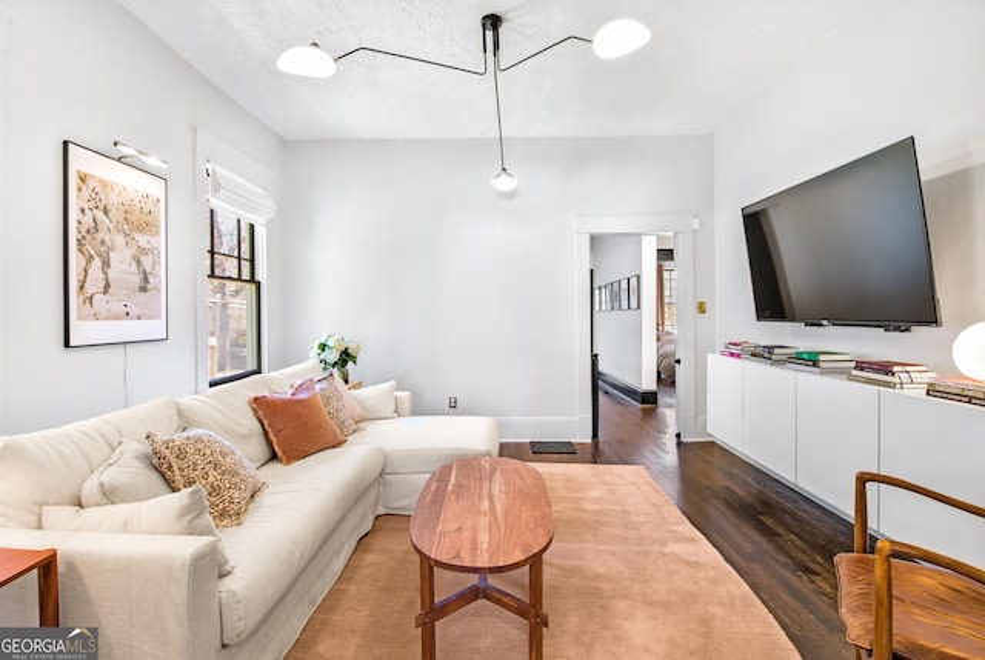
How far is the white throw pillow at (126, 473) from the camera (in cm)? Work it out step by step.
Endpoints: (80, 491), (172, 491)
True span ≈ 30.7 cm
Span in pixels = 172 − 80 = 92 px
Focal length ≈ 430 px
Depth = focal length × true span / span in pixels = 430 × 30.7 / 92 = 143.5 cm
